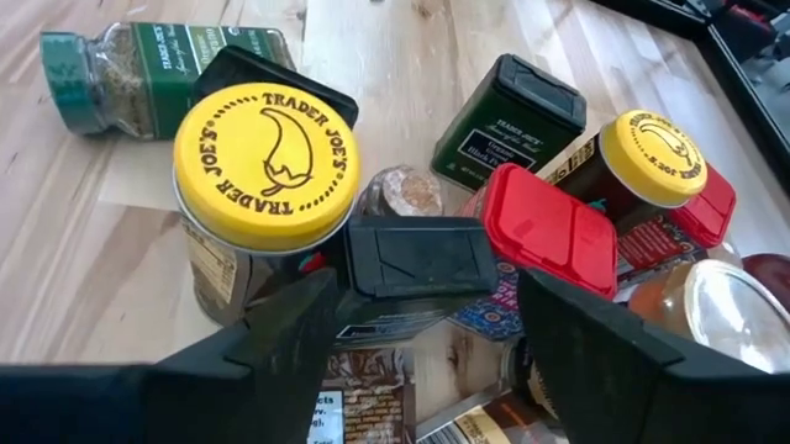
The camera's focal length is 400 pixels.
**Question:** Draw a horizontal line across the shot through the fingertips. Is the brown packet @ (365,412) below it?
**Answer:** Yep

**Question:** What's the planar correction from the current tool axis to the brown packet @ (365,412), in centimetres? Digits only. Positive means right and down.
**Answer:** [-2.3, 8.6]

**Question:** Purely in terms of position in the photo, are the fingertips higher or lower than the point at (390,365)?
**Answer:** Higher

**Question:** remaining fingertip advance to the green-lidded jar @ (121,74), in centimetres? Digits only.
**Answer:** 9.2

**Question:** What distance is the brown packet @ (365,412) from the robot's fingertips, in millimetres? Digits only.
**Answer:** 97

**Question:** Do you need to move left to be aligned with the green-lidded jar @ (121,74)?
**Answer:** Yep

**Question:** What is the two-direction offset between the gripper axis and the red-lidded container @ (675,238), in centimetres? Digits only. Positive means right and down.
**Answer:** [14.4, 3.0]

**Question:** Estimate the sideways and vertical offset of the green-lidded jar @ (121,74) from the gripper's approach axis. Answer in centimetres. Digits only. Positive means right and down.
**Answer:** [-13.1, -5.4]

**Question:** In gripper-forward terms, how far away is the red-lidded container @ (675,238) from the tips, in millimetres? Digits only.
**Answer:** 105

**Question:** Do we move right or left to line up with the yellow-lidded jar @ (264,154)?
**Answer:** left

